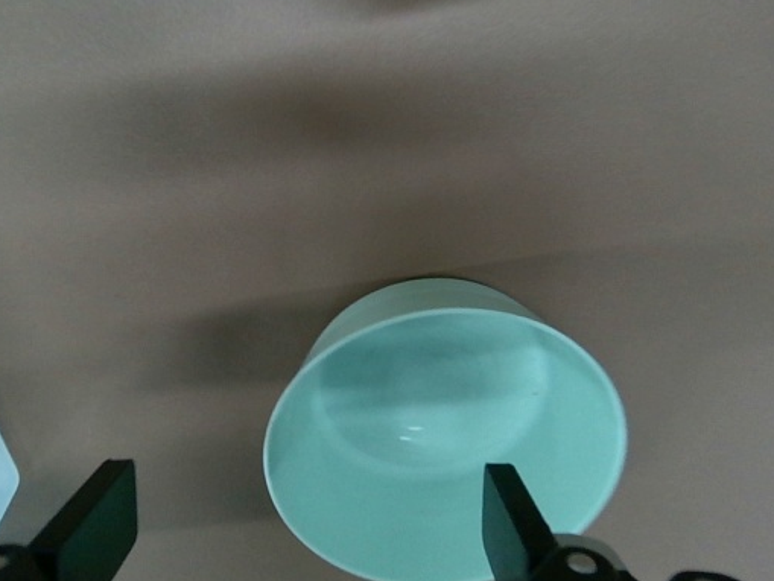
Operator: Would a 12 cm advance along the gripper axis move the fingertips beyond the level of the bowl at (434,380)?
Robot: Yes.
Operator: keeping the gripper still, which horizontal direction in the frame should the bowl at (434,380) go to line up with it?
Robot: Left.
